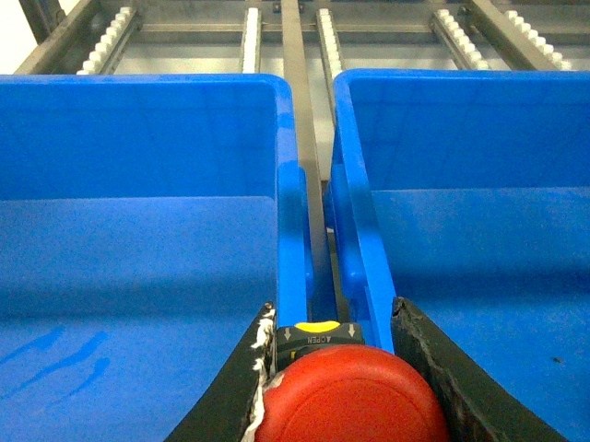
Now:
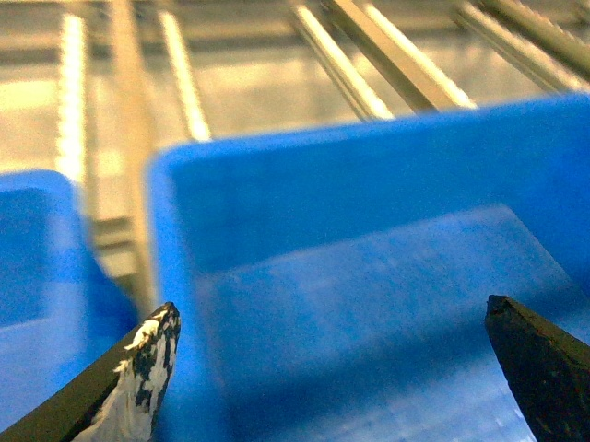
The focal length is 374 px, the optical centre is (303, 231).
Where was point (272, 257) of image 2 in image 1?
[394, 188]
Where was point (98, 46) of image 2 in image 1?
[267, 33]
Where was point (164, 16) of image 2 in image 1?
[320, 10]
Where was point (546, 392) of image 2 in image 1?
on the gripper
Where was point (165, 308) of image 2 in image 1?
on the gripper
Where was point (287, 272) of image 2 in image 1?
[405, 201]
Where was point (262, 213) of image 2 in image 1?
[398, 139]
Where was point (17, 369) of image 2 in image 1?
[211, 223]
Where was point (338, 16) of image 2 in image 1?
[476, 16]
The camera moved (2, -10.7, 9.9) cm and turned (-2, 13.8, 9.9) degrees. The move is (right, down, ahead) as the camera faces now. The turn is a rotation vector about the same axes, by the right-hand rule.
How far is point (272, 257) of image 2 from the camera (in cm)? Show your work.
In image 1: (394, 188)
Lens distortion: small
Without the rotation = (394, 188) rotated by (2, -13.8, -9.9) degrees = (293, 169)
Shift in y = 169 - 257 = -88 px
Pixels from centre = 169 - 231 = -62 px
Depth = (focal length × move down - pixels from centre × move ahead) / shift = (374 × (-10.7) - (-62) × 9.9) / (-88) = (-4001.8 - (-613.8)) / (-88) = -3388 / (-88) = 38.5 cm
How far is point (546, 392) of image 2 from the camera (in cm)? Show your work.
In image 1: it moves with the camera, so can't triangulate
Depth ≈ 8.1 cm
